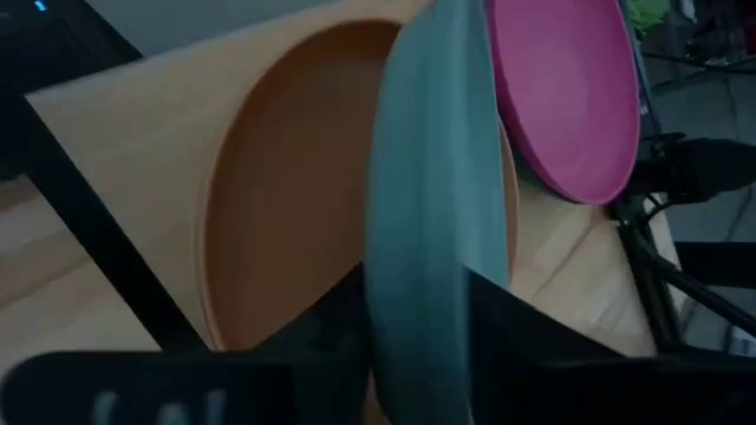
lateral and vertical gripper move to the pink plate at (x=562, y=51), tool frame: Right: 13.4 centimetres, up: 7.6 centimetres.
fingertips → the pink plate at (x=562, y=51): 27.9 centimetres.
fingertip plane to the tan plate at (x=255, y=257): 3.0 centimetres.
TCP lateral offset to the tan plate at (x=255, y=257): Left: 5.6 centimetres.
